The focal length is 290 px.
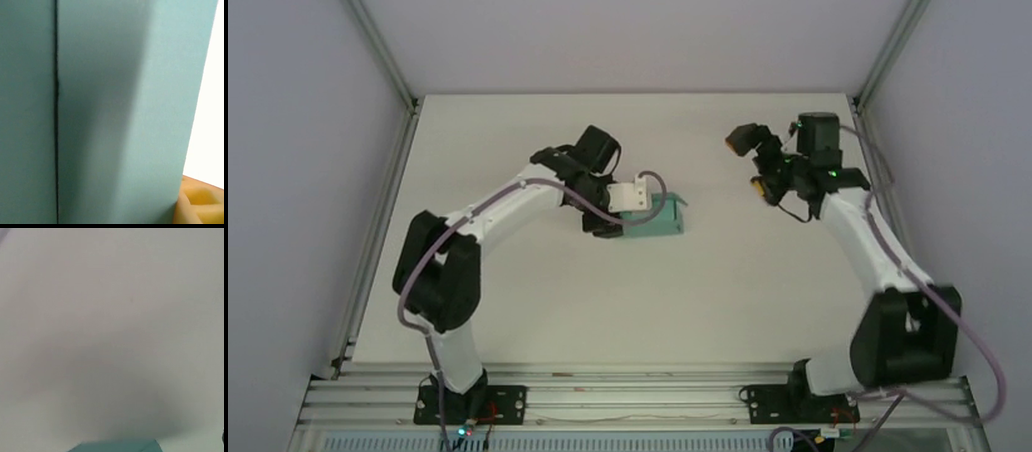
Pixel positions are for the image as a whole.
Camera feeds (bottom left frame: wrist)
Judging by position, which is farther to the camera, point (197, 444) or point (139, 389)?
point (139, 389)

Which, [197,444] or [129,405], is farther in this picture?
[129,405]

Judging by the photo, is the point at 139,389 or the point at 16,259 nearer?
the point at 139,389

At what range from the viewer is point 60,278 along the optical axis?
42.9 cm

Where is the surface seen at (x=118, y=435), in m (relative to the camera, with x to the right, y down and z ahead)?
(0.007, 0.119, 0.372)

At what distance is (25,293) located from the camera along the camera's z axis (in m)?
0.501

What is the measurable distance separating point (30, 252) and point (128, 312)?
0.798ft

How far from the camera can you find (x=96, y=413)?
0.397m

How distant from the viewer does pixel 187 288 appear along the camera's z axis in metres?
0.292

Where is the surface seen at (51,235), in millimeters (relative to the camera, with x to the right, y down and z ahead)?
(-95, -164, 437)

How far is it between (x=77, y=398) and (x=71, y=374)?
0.035 meters

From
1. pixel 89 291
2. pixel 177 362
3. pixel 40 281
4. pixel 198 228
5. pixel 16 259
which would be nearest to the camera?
pixel 198 228

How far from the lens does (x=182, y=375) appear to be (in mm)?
305

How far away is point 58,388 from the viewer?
1.489 ft

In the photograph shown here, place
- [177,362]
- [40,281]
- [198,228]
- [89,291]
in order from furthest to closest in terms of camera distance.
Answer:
[40,281] → [89,291] → [177,362] → [198,228]

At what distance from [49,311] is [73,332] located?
68 mm

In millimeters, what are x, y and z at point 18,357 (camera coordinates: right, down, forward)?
(-176, 32, 533)

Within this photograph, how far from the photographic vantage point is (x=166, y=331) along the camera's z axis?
312 mm

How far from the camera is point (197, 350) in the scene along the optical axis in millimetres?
291

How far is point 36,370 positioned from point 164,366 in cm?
25.7

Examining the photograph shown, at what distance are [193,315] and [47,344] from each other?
255mm

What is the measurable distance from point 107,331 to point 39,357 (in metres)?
0.168

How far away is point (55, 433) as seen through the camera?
0.468m
